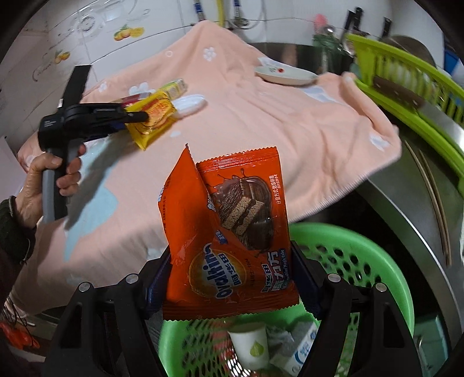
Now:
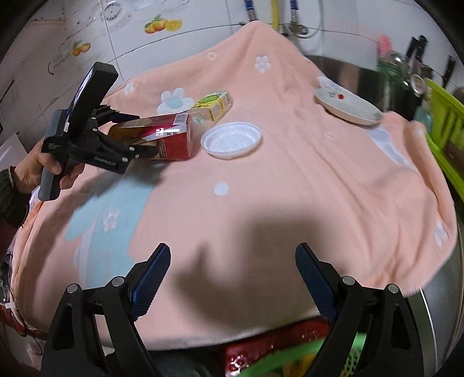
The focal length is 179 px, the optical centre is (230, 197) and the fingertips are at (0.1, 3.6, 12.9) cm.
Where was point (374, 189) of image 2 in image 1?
[299, 116]
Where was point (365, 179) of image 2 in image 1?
[289, 110]
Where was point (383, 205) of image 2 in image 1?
[307, 124]
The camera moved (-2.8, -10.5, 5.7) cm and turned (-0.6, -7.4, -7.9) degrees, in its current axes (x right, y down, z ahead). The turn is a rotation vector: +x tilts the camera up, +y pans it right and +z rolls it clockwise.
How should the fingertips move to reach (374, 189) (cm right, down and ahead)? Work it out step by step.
Same point in image 1: (299, 116)
Lens distortion: too large to triangulate
Depth by eye ≈ 16.6 cm
Right of the camera ≈ 17.5 cm
Down from the camera ≈ -1.0 cm
Offset = (right, down, depth) - fingertips = (17.5, -1.0, 16.6) - (0.1, 3.6, 12.9) = (17.4, -4.6, 3.7) cm
Between the fingers? no
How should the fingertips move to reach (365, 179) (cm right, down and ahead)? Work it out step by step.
Same point in image 1: (289, 110)
Lens distortion: too large to triangulate
Depth by eye ≈ 18.4 cm
Right of the camera ≈ 17.5 cm
Down from the camera ≈ -2.3 cm
Offset = (right, down, depth) - fingertips = (17.5, -2.3, 18.4) - (0.1, 3.6, 12.9) = (17.4, -5.9, 5.5) cm
Between the fingers? no
